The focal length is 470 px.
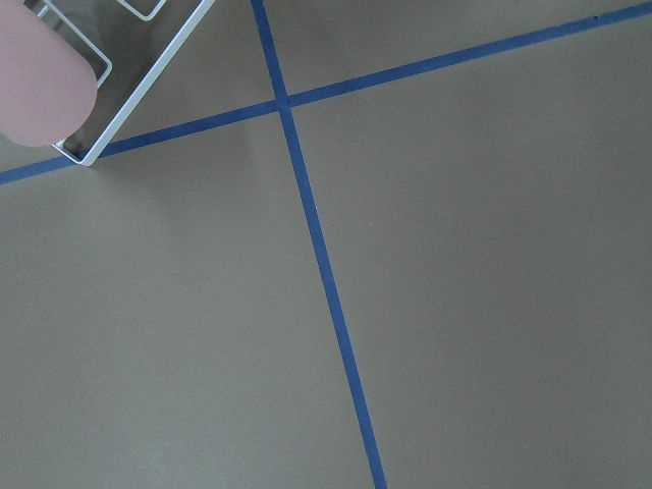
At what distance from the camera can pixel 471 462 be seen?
397 mm

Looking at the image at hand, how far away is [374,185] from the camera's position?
0.392 metres

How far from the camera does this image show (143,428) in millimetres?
399

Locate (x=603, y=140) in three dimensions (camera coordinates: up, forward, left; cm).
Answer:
(8.8, 38.8, -22.7)

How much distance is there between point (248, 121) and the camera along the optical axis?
392mm

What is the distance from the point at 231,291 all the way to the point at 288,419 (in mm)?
117

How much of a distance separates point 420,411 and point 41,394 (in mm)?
320

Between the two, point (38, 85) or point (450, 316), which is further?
point (450, 316)

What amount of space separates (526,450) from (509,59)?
1.066 feet

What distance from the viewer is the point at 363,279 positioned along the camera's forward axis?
1.294 feet

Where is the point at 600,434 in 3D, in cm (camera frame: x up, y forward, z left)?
(-15.7, 39.5, -22.9)

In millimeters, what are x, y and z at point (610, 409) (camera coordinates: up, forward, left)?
(-135, 394, -237)

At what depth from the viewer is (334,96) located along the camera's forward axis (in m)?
0.390

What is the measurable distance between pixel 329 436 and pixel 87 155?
304 mm

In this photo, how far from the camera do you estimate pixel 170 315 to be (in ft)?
1.300

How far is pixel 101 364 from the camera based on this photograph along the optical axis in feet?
1.305

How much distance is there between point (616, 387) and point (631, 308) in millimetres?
67

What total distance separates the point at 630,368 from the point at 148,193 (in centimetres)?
42.7

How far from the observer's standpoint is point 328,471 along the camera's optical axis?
0.398m
